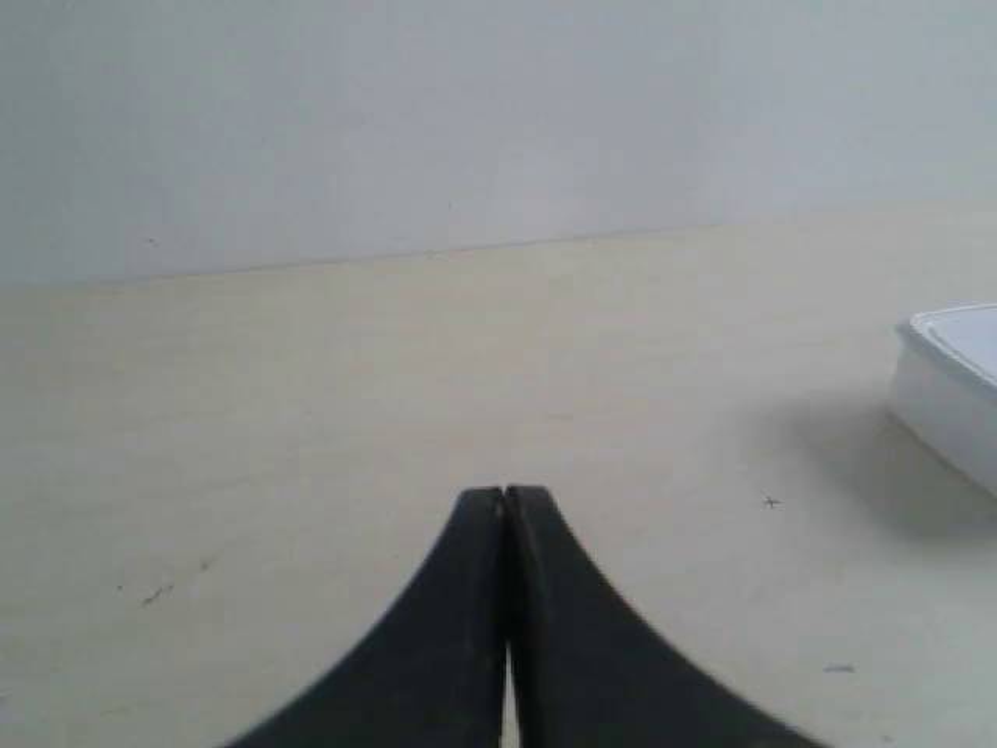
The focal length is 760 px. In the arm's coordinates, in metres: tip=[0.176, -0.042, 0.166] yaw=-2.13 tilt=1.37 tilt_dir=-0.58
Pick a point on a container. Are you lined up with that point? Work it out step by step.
Container: pixel (954, 391)
Going straight down, the gripper lands: below the image
Offset right in the image ≈ 0.283 m
Offset up in the image ≈ 0.287 m
Image right, in the arm's axes = (cos(yaw), sin(yaw)) = (cos(-2.13), sin(-2.13)) = (-0.531, -0.848)
Image up, in the arm's axes = (-sin(yaw), cos(yaw)) = (0.848, -0.531)
Move = offset right * image right + offset up * image up = 0.283 * (-0.531, -0.848) + 0.287 * (0.848, -0.531) = (0.093, -0.392) m
New position = tip + move = (0.176, -0.042) + (0.093, -0.392) = (0.269, -0.434) m
Length of the move = sqrt(0.093^2 + (-0.392)^2) = 0.403 m
Lined up (within 0.02 m)? 0.403 >= 0.02, so no
